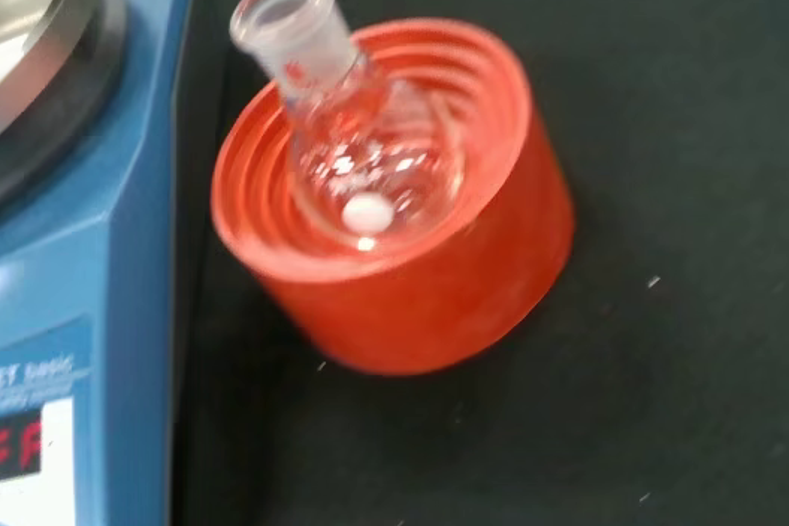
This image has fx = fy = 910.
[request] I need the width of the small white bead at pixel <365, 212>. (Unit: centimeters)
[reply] 1.3cm
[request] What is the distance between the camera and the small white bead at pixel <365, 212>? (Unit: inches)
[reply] 9.3in
